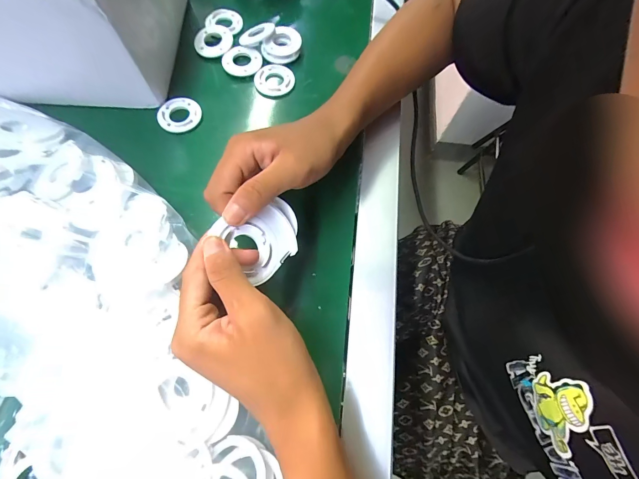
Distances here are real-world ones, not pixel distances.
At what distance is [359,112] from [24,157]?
286 mm

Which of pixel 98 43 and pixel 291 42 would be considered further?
pixel 291 42

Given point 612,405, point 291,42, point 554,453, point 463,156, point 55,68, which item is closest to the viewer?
point 612,405

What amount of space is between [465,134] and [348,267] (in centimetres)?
110.4

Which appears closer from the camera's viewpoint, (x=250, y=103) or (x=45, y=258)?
(x=45, y=258)

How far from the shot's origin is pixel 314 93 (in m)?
0.336

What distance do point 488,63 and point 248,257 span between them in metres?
0.282

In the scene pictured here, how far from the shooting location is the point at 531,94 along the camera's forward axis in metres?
0.292

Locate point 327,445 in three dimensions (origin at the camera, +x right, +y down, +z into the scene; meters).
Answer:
(0.004, 0.117, 0.175)

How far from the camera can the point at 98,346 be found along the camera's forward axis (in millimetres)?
237

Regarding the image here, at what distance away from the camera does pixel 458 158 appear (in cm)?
129.0

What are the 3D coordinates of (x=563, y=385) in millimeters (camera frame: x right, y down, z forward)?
(157, 94, 198)

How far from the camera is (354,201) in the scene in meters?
0.307

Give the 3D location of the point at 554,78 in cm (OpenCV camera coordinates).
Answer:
(21.1, -14.5, 27.6)

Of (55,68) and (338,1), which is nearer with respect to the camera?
(55,68)

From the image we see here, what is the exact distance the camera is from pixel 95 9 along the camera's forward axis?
0.224 meters

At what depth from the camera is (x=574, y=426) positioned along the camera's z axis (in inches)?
7.32

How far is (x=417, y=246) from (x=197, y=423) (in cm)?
34.2

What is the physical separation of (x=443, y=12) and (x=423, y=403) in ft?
1.473

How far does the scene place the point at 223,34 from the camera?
1.114 ft

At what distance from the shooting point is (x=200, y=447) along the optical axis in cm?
20.9

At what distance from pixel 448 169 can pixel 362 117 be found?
1210 mm

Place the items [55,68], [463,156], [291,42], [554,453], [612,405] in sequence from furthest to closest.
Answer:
[463,156], [291,42], [55,68], [554,453], [612,405]
